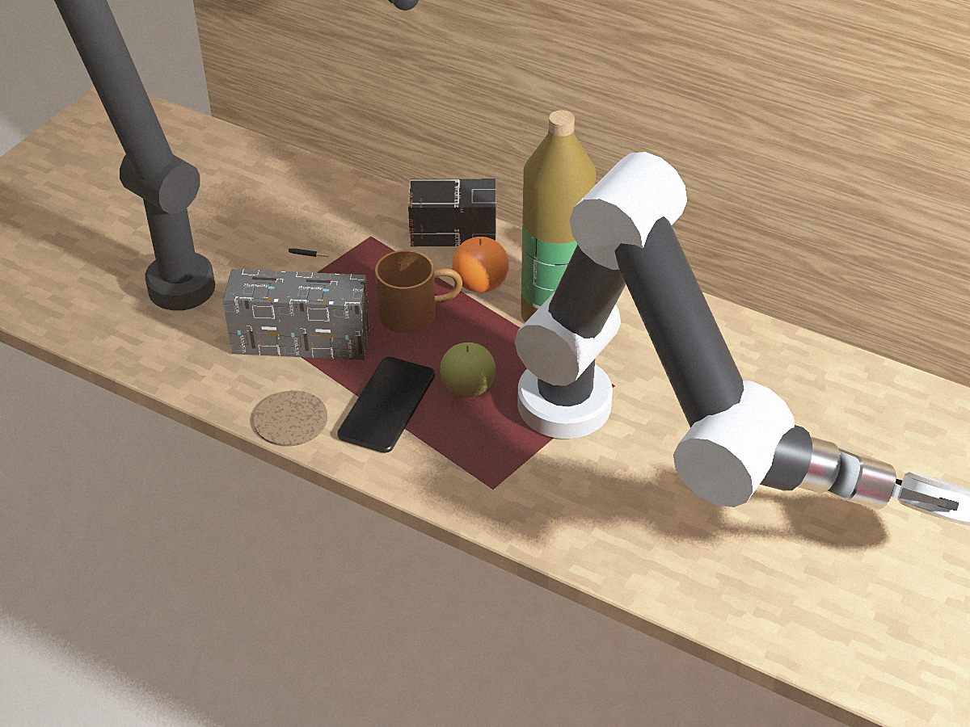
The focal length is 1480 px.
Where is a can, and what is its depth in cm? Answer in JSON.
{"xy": [938, 492], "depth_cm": 153.5}
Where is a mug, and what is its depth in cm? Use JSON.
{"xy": [417, 293], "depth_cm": 188.7}
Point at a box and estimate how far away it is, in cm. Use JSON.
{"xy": [451, 211], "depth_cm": 201.0}
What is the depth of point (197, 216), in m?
2.104
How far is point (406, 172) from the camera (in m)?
2.499
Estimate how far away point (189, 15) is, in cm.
382.4
